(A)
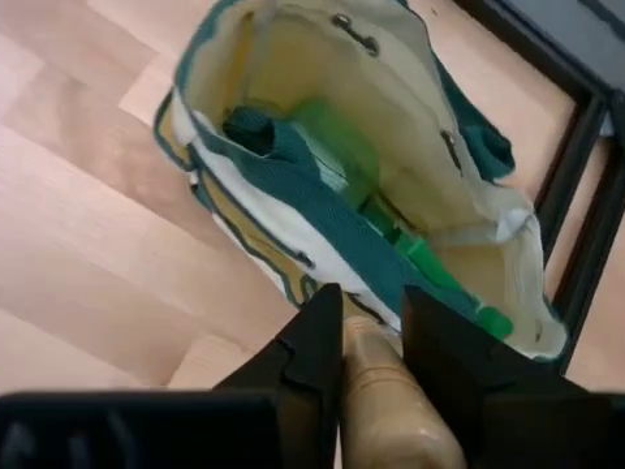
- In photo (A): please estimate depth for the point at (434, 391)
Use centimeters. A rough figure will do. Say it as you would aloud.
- eight centimetres
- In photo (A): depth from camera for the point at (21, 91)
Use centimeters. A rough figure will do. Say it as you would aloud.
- twenty-seven centimetres
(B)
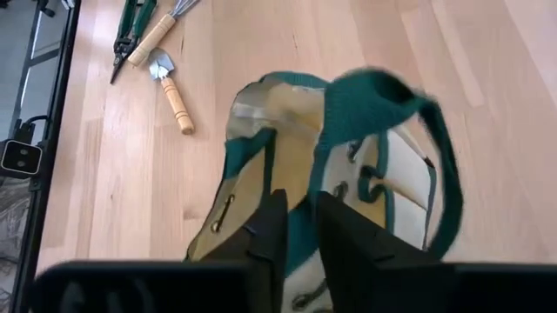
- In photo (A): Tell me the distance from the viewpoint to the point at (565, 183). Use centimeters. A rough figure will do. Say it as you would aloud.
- thirty-six centimetres
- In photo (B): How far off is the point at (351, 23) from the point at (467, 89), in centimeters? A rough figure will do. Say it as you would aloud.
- fifteen centimetres
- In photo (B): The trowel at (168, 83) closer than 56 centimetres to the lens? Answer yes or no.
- yes
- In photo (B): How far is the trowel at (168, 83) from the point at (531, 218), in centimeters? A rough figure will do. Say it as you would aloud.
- forty-two centimetres
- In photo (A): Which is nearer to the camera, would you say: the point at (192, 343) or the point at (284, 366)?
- the point at (284, 366)
